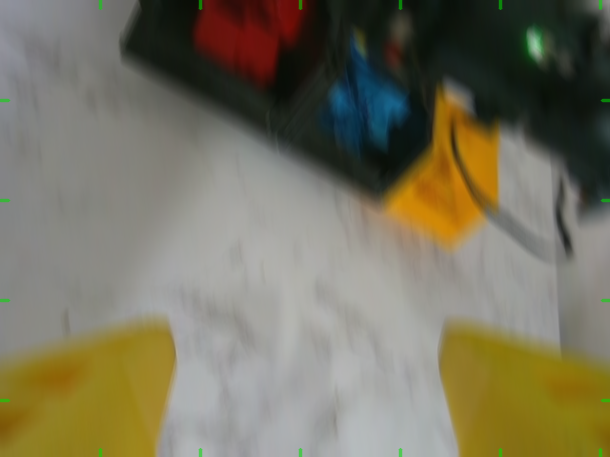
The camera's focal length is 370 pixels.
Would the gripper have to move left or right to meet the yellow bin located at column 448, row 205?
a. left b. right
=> b
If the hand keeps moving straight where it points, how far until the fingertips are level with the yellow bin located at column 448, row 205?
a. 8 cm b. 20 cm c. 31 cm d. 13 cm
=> c
